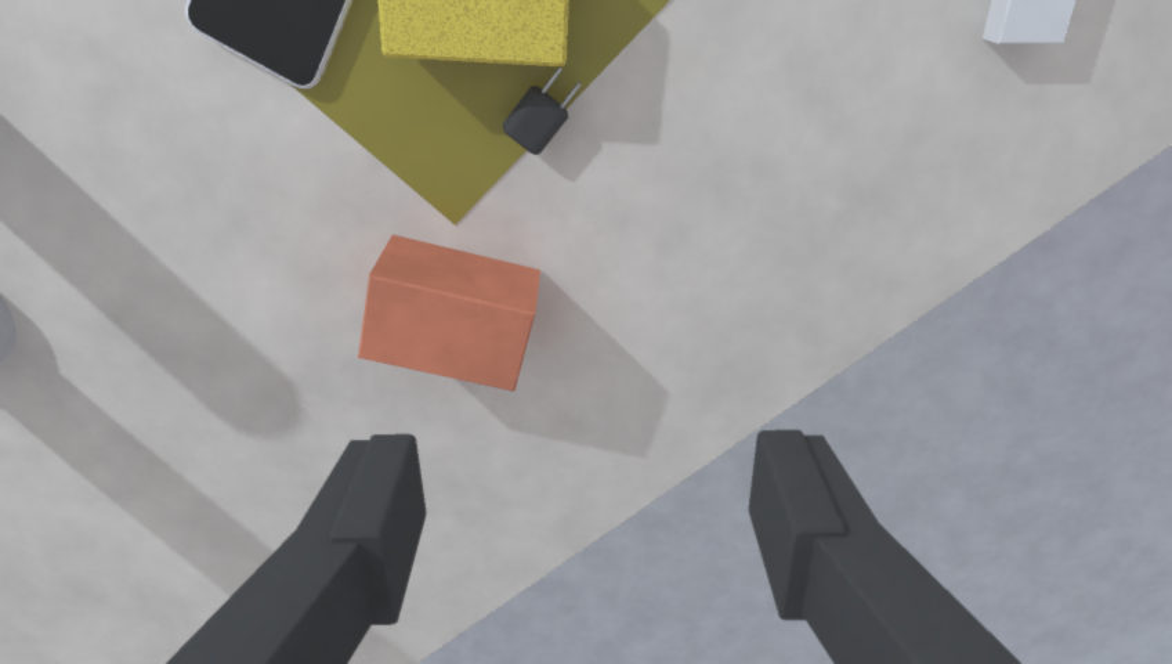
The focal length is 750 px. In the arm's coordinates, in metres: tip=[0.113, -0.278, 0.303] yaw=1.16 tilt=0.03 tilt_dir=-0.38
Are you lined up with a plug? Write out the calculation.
Plug: pixel (536, 118)
Spot straight below the gripper: (582, 89)
Error right in the image: about -0.024 m
Error up in the image: about -0.012 m
Image right, in the arm's axes = (cos(yaw), sin(yaw)) = (cos(1.16), sin(1.16)) = (0.399, 0.917)
Image up, in the arm's axes = (-sin(yaw), cos(yaw)) = (-0.917, 0.399)
Move = error right * image right + error up * image up = -0.024 * (0.399, 0.917) + (-0.012) * (-0.917, 0.399) = (0.001, -0.027) m
Target = tip + move = (0.113, -0.278) + (0.001, -0.027) = (0.114, -0.305) m
Distance to move = sqrt(0.001^2 + (-0.027)^2) = 0.027 m
Lined up (within 0.02 m)? 0.027 >= 0.02, so no
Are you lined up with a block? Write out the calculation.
Block: pixel (448, 313)
Spot straight below the gripper: (582, 89)
Error right in the image: about -0.076 m
Error up in the image: about -0.107 m
Image right, in the arm's axes = (cos(yaw), sin(yaw)) = (cos(1.16), sin(1.16)) = (0.399, 0.917)
Image up, in the arm's axes = (-sin(yaw), cos(yaw)) = (-0.917, 0.399)
Move = error right * image right + error up * image up = -0.076 * (0.399, 0.917) + (-0.107) * (-0.917, 0.399) = (0.068, -0.112) m
Target = tip + move = (0.113, -0.278) + (0.068, -0.112) = (0.181, -0.390) m
Distance to move = sqrt(0.068^2 + (-0.112)^2) = 0.131 m
Lined up (within 0.02 m)? 0.131 >= 0.02, so no
